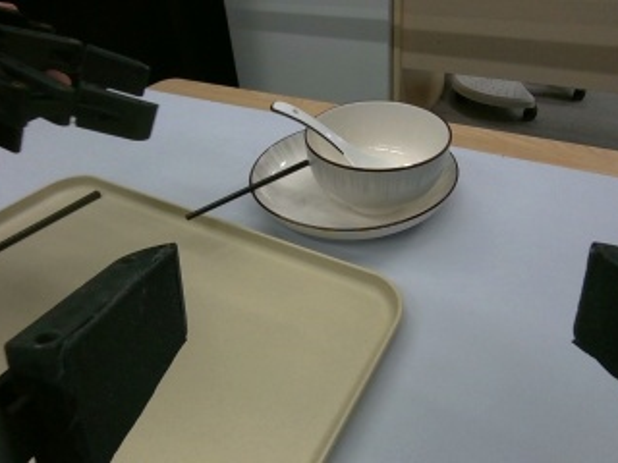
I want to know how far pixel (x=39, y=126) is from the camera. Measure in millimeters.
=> 585 millimeters
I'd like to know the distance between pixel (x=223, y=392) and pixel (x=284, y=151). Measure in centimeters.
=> 24.5 centimeters
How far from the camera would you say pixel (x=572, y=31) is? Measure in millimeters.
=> 1134 millimeters
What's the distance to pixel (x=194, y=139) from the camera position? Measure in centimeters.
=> 51.1 centimeters
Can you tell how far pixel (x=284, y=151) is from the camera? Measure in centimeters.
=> 41.6 centimeters
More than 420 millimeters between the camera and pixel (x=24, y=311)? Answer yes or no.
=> No
